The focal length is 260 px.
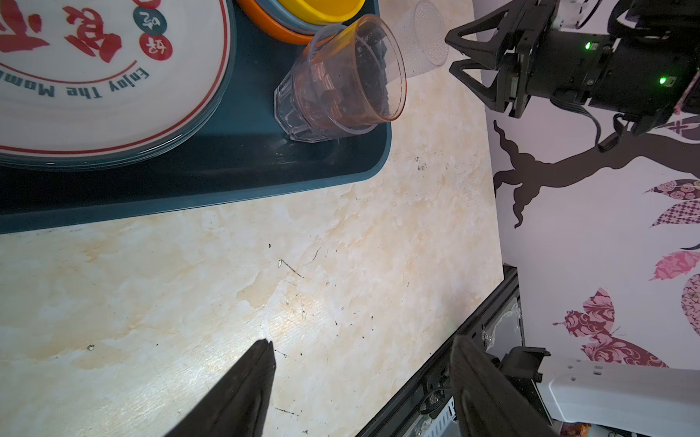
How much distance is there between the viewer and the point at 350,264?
33.6 centimetres

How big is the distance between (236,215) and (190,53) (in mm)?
126

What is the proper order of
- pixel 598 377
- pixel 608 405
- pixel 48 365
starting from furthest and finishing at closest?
pixel 598 377 > pixel 608 405 > pixel 48 365

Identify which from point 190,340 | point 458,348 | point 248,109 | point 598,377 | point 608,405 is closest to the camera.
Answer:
point 458,348

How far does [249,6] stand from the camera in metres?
0.201

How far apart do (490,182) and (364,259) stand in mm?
404

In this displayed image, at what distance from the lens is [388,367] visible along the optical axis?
1.252ft

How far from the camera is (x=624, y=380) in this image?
0.302m

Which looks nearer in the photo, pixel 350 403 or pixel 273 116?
pixel 273 116

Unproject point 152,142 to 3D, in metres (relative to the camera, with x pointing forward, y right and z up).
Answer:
(0.173, -0.129, 0.047)

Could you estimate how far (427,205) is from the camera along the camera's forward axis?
436 millimetres

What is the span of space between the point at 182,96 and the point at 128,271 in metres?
0.129

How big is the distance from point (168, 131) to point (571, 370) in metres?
0.520

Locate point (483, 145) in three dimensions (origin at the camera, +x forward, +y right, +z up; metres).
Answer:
(0.562, 0.298, 0.153)

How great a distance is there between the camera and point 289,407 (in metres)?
0.289

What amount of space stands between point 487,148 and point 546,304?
15.72 inches

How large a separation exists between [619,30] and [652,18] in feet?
0.083

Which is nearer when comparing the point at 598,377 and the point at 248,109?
the point at 248,109

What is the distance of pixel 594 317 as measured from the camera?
574 mm

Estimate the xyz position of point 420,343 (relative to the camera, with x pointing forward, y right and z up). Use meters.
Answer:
(0.430, 0.116, -0.189)

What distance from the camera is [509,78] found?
10.11 inches

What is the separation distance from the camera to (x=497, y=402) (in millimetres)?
65

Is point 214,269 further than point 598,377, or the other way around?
point 598,377
